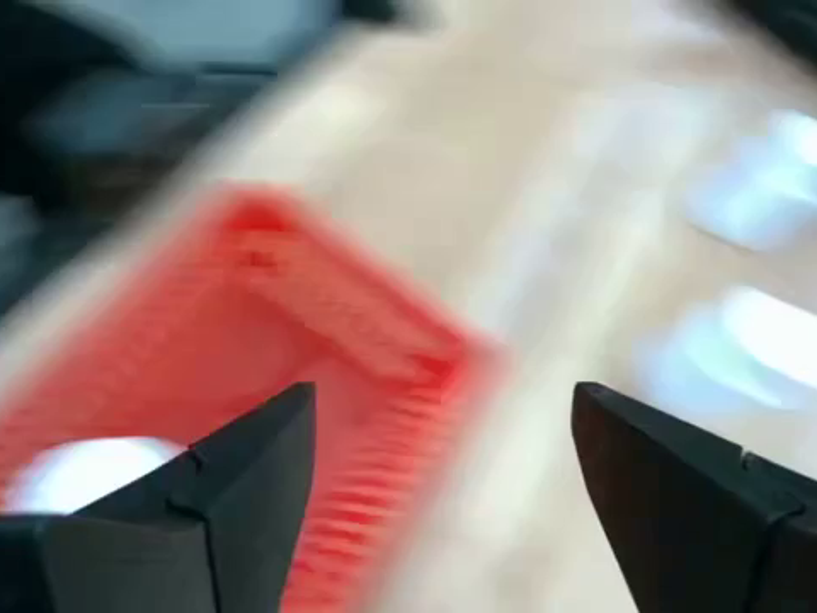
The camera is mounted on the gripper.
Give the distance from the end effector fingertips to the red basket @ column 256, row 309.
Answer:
Around 15.3cm.
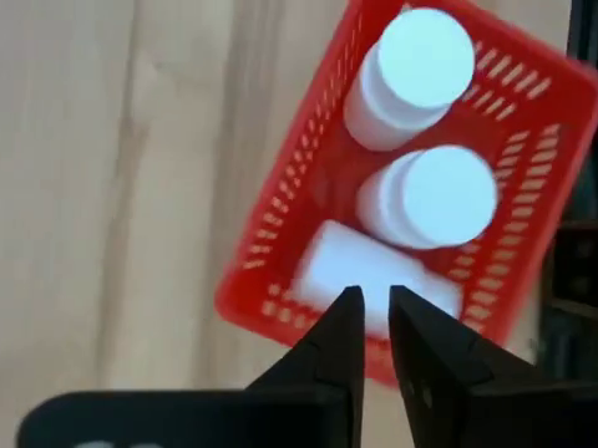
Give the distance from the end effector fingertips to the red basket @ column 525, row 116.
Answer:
Around 13.6cm.
